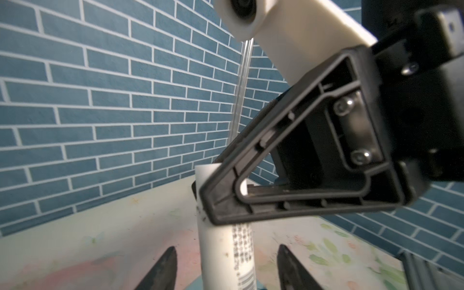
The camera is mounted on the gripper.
The distance from the fingertips to the small white tube at (226, 242) is 3 cm.
